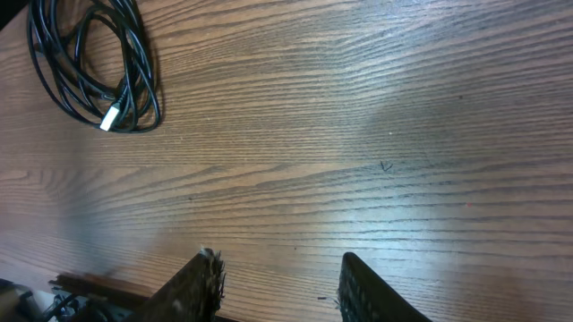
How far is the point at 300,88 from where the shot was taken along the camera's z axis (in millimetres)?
224

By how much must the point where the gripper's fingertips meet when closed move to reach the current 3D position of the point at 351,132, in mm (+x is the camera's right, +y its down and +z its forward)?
(51, -55, 124)

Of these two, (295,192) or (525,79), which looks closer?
(525,79)

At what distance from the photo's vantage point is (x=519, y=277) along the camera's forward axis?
205 millimetres

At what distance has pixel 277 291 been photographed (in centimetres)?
30.9

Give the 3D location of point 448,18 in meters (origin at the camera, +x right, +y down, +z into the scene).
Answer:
(0.099, -0.084, 0.172)

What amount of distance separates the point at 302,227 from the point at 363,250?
5.7 centimetres

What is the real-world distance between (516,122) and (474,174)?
40mm

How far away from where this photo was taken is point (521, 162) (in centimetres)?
18.1

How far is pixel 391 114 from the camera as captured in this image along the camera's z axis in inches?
7.99

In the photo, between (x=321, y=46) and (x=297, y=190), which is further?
(x=297, y=190)

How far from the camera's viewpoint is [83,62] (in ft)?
1.02

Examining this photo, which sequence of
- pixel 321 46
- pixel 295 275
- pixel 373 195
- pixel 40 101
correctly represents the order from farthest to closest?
pixel 40 101
pixel 295 275
pixel 373 195
pixel 321 46

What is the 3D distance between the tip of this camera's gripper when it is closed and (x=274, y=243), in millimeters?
199

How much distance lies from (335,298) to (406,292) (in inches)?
2.64

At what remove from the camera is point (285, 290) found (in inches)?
11.94

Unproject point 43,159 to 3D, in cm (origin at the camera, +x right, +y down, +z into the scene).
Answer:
(-34.5, 0.0, 41.2)

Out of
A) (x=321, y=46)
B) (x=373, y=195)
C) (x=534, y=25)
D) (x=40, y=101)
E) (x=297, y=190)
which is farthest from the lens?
(x=40, y=101)

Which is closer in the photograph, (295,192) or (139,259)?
(295,192)

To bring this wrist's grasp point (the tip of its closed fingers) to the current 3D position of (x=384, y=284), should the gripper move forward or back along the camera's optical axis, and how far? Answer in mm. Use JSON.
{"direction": "back", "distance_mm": 24}

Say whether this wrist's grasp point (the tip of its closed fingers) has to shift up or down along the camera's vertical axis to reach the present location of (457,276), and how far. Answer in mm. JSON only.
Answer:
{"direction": "down", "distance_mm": 56}

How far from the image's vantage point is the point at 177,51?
258 millimetres

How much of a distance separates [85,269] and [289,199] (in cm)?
42.1

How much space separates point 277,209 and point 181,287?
0.679 feet

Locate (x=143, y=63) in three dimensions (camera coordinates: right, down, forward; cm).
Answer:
(-12.9, -8.9, 26.6)

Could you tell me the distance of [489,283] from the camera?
21.5 cm

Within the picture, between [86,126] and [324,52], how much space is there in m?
0.30
